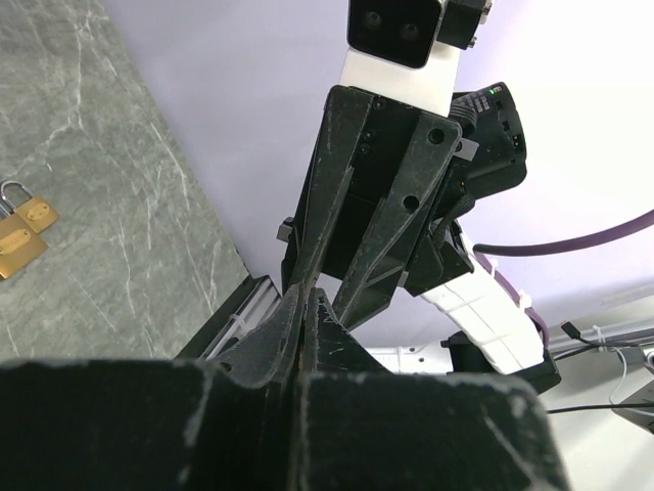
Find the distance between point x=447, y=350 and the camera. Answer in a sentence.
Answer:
The scene depth at point x=447, y=350 is 0.503 m.
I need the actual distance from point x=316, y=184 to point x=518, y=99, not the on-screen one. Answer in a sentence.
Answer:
In the real scene, point x=316, y=184 and point x=518, y=99 are separated by 0.558 m, point to point.
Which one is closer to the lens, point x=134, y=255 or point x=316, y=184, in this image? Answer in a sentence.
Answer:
Point x=134, y=255 and point x=316, y=184 differ in depth, and the closer of them is point x=316, y=184.
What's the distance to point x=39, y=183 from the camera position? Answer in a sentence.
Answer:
The z-distance from the camera to point x=39, y=183 is 0.441 m.
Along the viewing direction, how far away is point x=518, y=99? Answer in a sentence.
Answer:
Measured from the camera, point x=518, y=99 is 0.609 m away.
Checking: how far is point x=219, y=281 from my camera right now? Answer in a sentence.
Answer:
Point x=219, y=281 sits 0.678 m from the camera.
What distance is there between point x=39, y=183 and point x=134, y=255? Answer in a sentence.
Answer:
Between point x=39, y=183 and point x=134, y=255, the distance is 0.136 m.
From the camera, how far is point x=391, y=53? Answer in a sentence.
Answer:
Along the camera's viewing axis, point x=391, y=53 is 0.191 m out.
